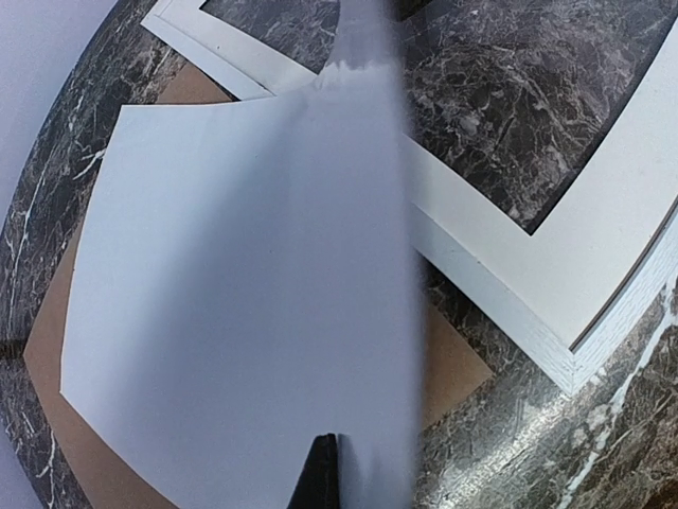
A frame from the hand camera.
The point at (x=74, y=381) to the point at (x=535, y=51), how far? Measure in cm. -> 44.3 cm
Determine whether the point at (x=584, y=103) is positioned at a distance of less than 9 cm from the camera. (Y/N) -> N
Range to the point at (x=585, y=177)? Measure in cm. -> 13.9 cm
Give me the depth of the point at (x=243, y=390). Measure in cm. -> 19.5 cm
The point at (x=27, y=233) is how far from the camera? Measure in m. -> 0.344 m
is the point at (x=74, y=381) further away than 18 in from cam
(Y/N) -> N
